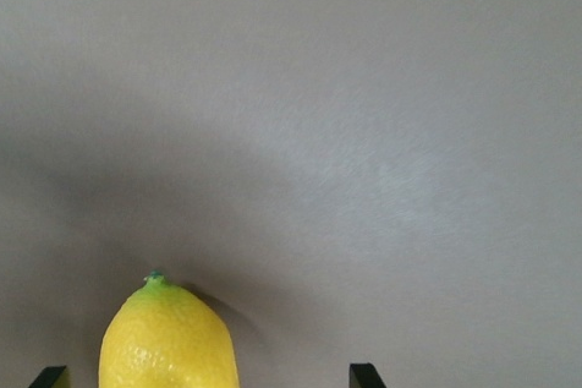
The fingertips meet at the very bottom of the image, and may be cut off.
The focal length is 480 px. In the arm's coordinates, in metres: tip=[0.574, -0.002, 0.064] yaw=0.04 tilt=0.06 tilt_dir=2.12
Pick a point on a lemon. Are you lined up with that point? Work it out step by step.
Lemon: at (169, 387)
Going straight down, the gripper lands at: (219, 333)
Error right in the picture ≈ -0.019 m
Error up in the picture ≈ -0.013 m
Picture right, in the arm's axes = (cos(yaw), sin(yaw)) = (cos(0.04), sin(0.04)) = (0.999, 0.040)
Picture up, in the arm's axes = (-sin(yaw), cos(yaw)) = (-0.040, 0.999)
Move = error right * picture right + error up * picture up = -0.019 * (0.999, 0.040) + (-0.013) * (-0.040, 0.999) = (-0.018, -0.014) m
New position = tip + move = (0.574, -0.002) + (-0.018, -0.014) = (0.556, -0.016) m
Distance to move = sqrt((-0.018)^2 + (-0.014)^2) = 0.023 m
Lined up (within 0.02 m)? 0.023 >= 0.02, so no
